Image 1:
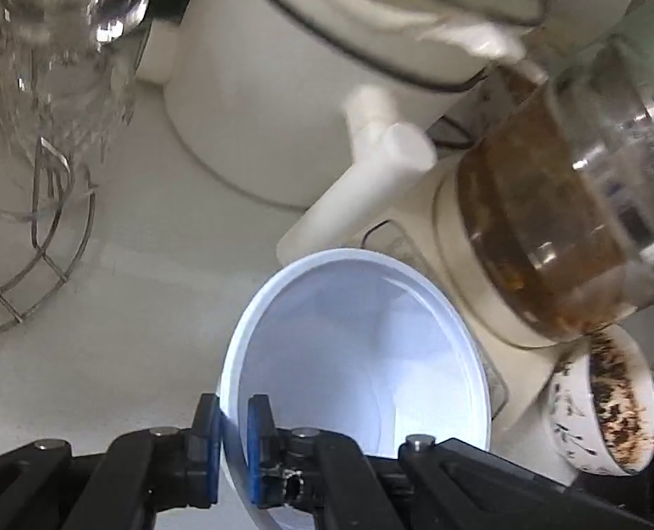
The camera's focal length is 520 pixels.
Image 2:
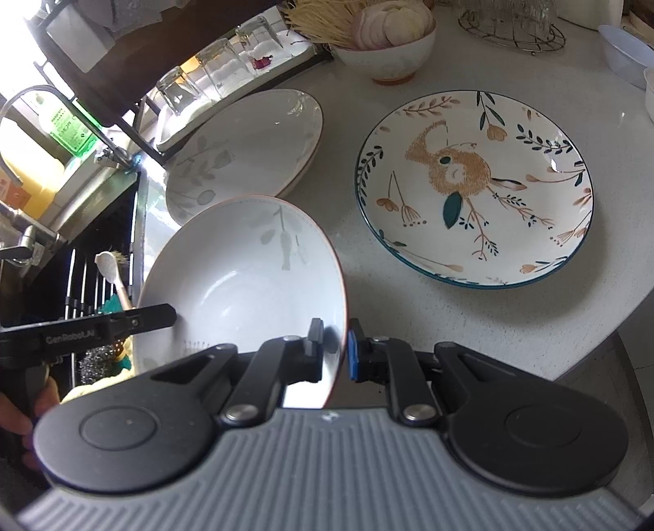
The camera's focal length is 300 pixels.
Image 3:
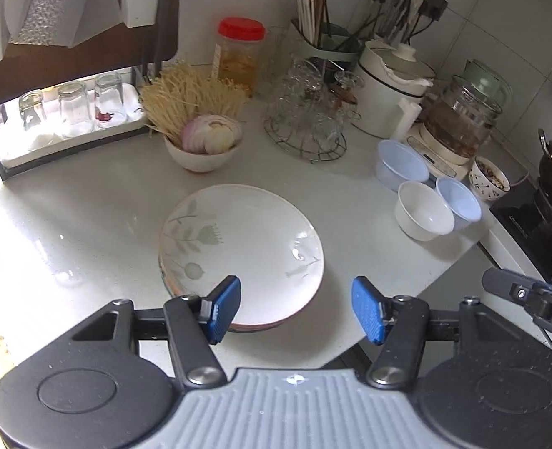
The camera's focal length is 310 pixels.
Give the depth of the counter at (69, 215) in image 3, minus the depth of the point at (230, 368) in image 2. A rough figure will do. 28 cm
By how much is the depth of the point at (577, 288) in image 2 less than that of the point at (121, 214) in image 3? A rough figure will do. 22 cm
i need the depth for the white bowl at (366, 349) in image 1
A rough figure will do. ~21 cm
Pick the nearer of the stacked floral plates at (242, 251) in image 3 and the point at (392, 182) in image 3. the stacked floral plates at (242, 251) in image 3
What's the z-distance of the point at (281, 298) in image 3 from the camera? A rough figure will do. ~36 cm
